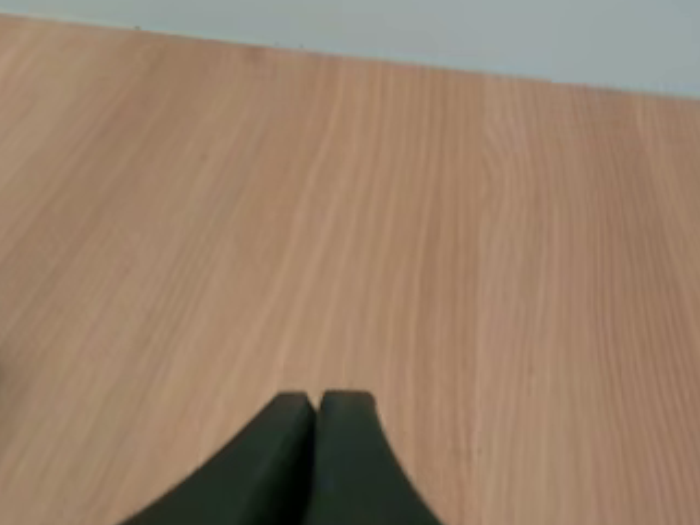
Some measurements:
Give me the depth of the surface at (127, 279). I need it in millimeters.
327
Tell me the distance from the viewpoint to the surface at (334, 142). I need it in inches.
16.1
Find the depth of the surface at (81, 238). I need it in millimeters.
345
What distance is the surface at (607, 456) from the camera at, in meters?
0.273
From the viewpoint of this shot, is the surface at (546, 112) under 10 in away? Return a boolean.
false
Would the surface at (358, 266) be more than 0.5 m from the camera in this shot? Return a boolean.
false
